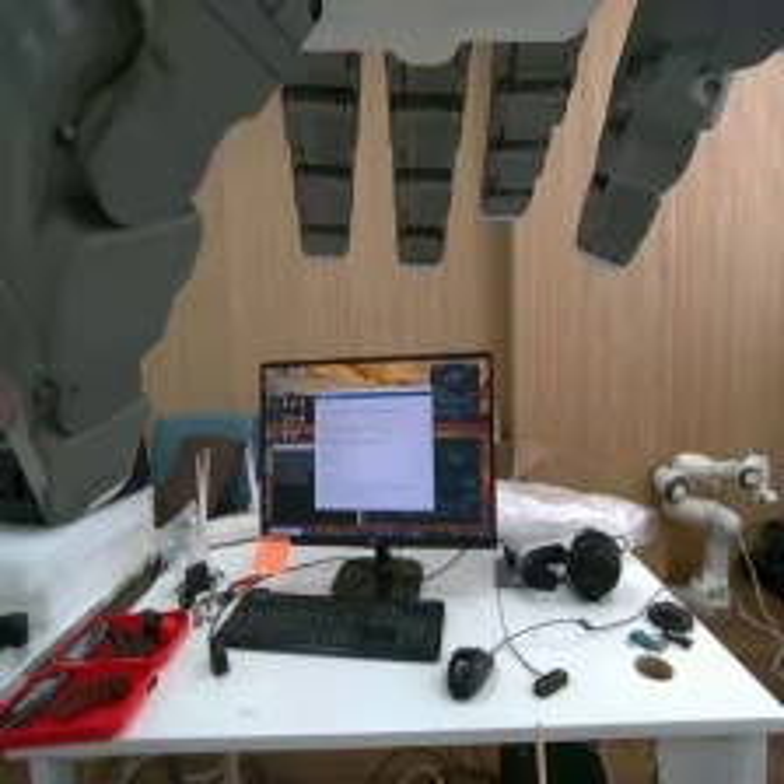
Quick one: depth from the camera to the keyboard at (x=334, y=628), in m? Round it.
Depth: 0.92m.
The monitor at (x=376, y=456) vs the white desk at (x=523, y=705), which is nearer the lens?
Closer: the white desk
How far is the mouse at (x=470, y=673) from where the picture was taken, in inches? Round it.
Looks like 30in.
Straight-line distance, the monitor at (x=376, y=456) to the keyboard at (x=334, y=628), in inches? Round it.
Somewhere around 11in.
